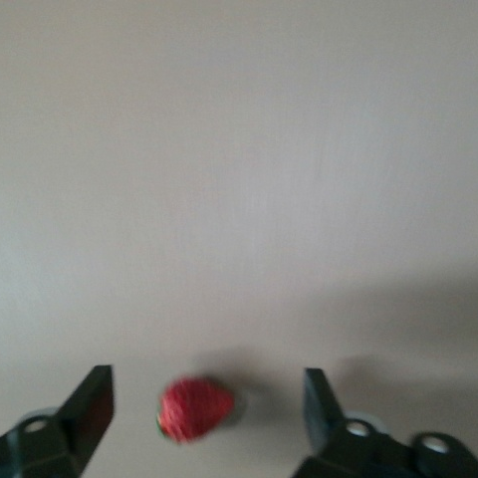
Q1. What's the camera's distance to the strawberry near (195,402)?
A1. about 0.189 m

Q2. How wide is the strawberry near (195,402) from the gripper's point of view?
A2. about 0.036 m

